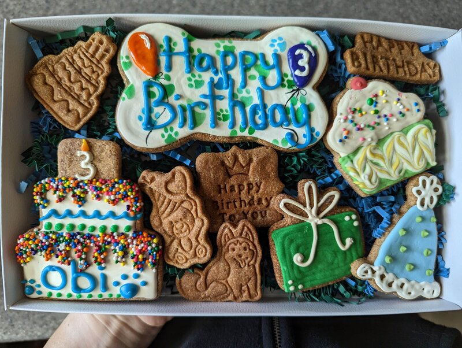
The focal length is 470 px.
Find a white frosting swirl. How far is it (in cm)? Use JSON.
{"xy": [369, 118], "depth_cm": 34.1}
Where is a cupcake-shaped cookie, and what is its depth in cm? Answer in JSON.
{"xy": [379, 136], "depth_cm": 34.5}
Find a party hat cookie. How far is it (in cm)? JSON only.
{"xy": [406, 245], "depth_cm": 34.8}
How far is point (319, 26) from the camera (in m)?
0.343
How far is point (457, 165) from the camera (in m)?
0.349
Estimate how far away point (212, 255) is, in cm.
34.9
